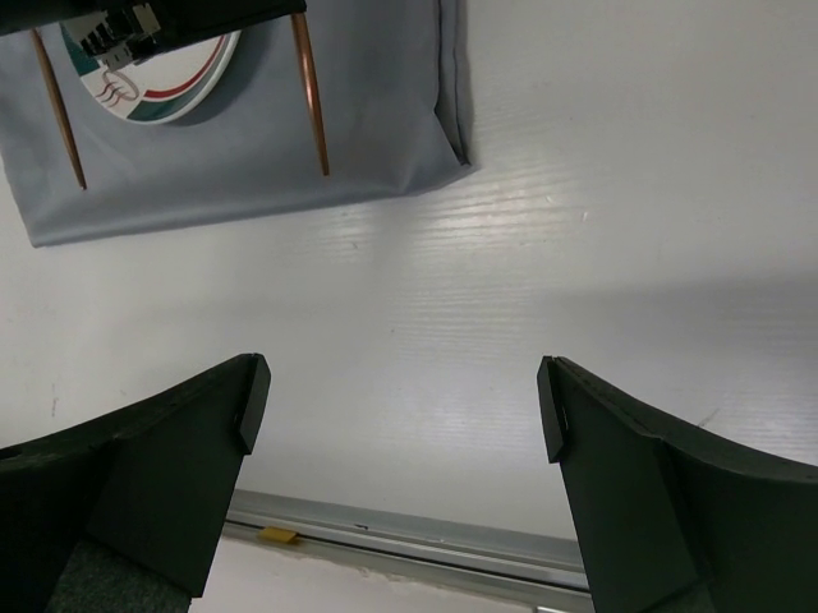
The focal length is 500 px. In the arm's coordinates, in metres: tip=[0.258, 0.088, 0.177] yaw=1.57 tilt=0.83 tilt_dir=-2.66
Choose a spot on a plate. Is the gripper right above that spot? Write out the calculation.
Plate: pixel (157, 90)
Going straight down, the gripper lands at: (537, 296)
Error right in the image ≈ -0.289 m
Error up in the image ≈ 0.141 m
Image right, in the arm's axes = (cos(yaw), sin(yaw)) = (cos(1.57), sin(1.57)) = (0.001, 1.000)
Image up, in the arm's axes = (-sin(yaw), cos(yaw)) = (-1.000, 0.001)
Move = error right · image right + error up · image up = -0.289 · (0.001, 1.000) + 0.141 · (-1.000, 0.001) = (-0.141, -0.289) m
Target = tip + move = (0.258, 0.088) + (-0.141, -0.289) = (0.117, -0.201) m
Length of the move = √((-0.141)² + (-0.289)²) = 0.322 m
Lined up (within 0.02 m)? 0.322 ≥ 0.02, so no
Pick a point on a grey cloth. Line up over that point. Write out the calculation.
Grey cloth: pixel (237, 158)
Going straight down, the gripper lands at: (537, 296)
Error right in the image ≈ -0.221 m
Error up in the image ≈ 0.088 m
Image right, in the arm's axes = (cos(yaw), sin(yaw)) = (cos(1.57), sin(1.57)) = (0.001, 1.000)
Image up, in the arm's axes = (-sin(yaw), cos(yaw)) = (-1.000, 0.001)
Move = error right · image right + error up · image up = -0.221 · (0.001, 1.000) + 0.088 · (-1.000, 0.001) = (-0.088, -0.221) m
Target = tip + move = (0.258, 0.088) + (-0.088, -0.221) = (0.170, -0.133) m
Length of the move = √((-0.088)² + (-0.221)²) = 0.238 m
Lined up already (within 0.02 m)? 0.238 ≥ 0.02, so no
